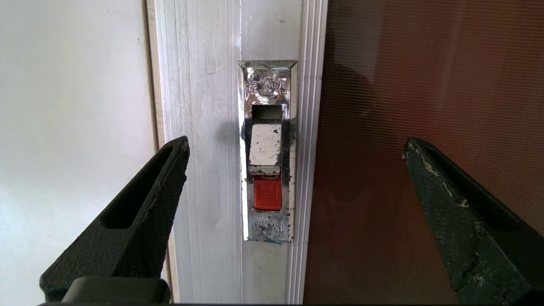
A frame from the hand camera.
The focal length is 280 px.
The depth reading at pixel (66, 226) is 43 centimetres.
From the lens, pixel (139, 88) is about 36 centimetres away.
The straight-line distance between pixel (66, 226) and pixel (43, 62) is 24 centimetres.
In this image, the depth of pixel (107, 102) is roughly 37 centimetres.
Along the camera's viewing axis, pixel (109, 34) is 34 centimetres out.
